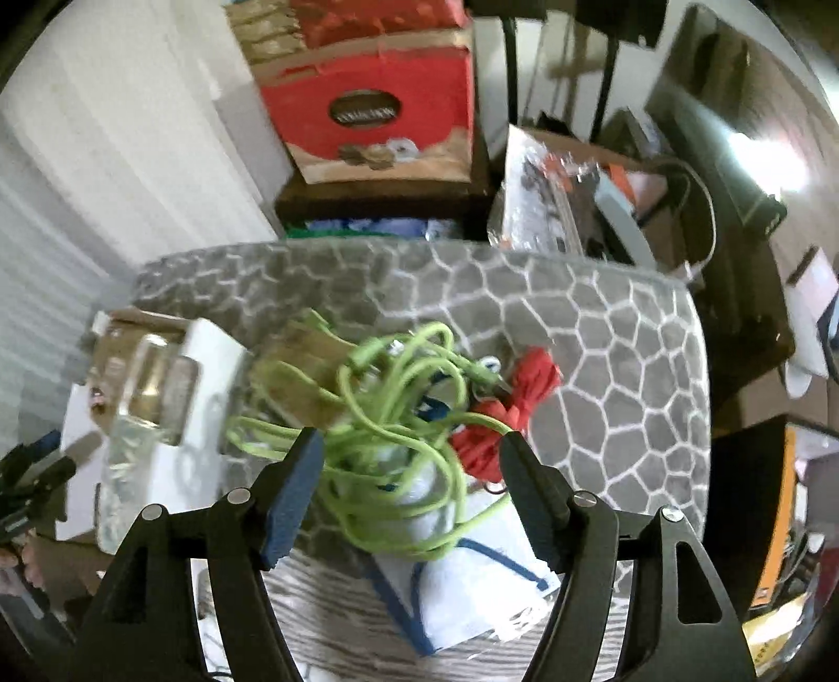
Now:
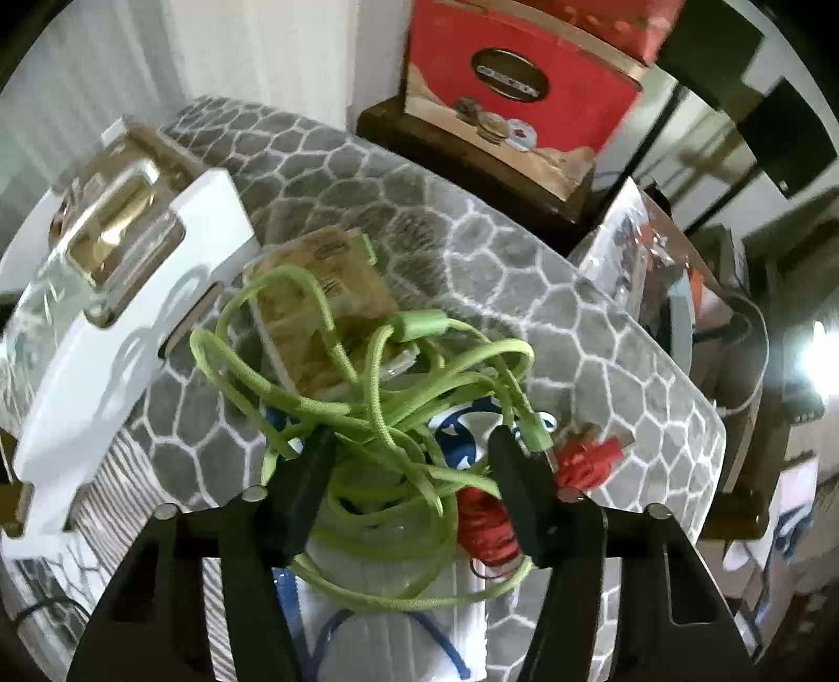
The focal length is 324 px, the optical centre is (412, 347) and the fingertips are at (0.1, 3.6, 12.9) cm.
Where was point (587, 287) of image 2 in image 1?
[481, 252]
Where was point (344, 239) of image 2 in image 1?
[300, 327]
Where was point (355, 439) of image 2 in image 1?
[365, 443]
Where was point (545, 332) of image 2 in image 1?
[462, 303]
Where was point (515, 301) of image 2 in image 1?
[430, 295]
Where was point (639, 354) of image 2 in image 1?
[552, 273]
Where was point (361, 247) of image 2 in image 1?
[314, 323]
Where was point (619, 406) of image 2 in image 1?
[551, 321]
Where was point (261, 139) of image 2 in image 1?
[210, 277]
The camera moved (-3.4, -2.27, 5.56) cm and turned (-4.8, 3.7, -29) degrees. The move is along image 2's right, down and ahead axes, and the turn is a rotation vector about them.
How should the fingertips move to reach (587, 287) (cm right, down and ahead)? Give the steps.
Same point in image 1: (481, 252)
Lens distortion: too large to triangulate
Depth ≈ 17.0 cm
Right of the camera ≈ 10.4 cm
Down from the camera ≈ -3.6 cm
From the fingertips = (right, down, depth) - fingertips = (10.4, -3.6, 17.0) - (0.1, 3.6, 12.9) = (10.3, -7.2, 4.1) cm
Between the fingers? no
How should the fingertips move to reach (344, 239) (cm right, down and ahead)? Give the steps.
Same point in image 1: (300, 327)
Lens distortion: small
Without the rotation = (300, 327) rotated by (4.8, -3.7, 29) degrees = (307, 241)
Disparity in x = 307 - 344 = -37 px
Pixels from centre = 307 - 412 = -105 px
Depth = (focal length * move right - pixels from centre * move ahead) / disparity = (324 * (-3.4) - (-105) * 5.56) / (-37) = (-1101.6 - (-583.8)) / (-37) = -517.8 / (-37) = 14.0 cm
Right of the camera ≈ -3.1 cm
Down from the camera ≈ -4.9 cm
From the fingertips = (right, down, depth) - fingertips = (-3.1, -4.9, 14.0) - (0.1, 3.6, 12.9) = (-3.2, -8.5, 1.1) cm
Between the fingers? no
